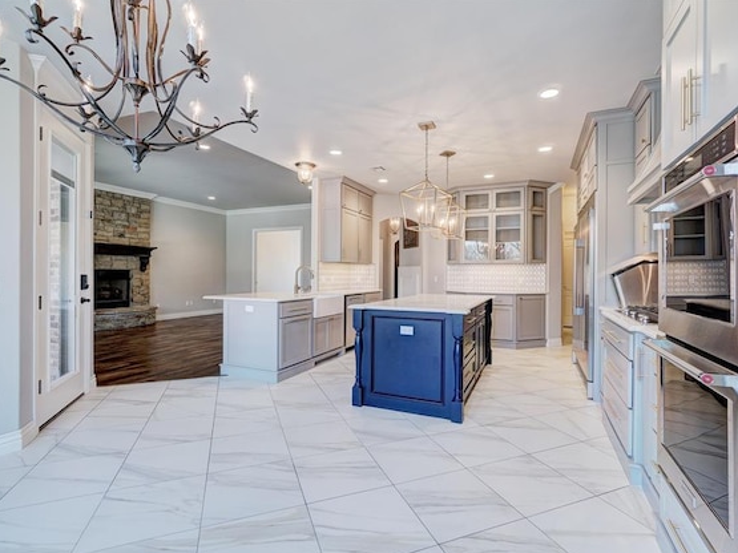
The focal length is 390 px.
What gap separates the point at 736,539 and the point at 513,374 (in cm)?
355

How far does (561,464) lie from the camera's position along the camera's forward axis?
233cm

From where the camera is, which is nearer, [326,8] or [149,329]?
[326,8]

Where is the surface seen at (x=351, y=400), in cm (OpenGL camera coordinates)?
(-15, -112, -351)

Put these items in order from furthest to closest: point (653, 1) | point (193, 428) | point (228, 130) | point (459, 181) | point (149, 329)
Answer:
1. point (149, 329)
2. point (459, 181)
3. point (228, 130)
4. point (193, 428)
5. point (653, 1)

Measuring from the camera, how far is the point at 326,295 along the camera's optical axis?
5102 millimetres

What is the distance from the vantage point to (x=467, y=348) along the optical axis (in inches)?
137

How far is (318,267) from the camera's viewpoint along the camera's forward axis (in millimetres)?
5777

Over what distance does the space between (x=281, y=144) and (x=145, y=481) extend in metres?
3.46

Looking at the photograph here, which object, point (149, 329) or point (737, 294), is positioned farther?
point (149, 329)

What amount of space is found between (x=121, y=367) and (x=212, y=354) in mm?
1107

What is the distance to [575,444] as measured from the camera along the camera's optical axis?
2613mm

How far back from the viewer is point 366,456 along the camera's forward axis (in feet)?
7.98

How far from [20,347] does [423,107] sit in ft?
11.2

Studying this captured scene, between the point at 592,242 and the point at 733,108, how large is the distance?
9.29 ft

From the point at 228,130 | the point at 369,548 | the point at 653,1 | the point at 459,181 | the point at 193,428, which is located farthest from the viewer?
the point at 459,181

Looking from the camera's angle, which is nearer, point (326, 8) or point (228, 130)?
point (326, 8)

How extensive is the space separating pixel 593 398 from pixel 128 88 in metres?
4.05

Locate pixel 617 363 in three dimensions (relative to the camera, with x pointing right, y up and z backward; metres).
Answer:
(1.52, -0.53, -2.34)

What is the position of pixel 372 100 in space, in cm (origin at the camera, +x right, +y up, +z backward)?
(4, 147, -327)

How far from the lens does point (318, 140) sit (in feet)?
14.0

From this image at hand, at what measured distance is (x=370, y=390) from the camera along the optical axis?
11.1ft

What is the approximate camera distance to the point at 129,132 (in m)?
5.06
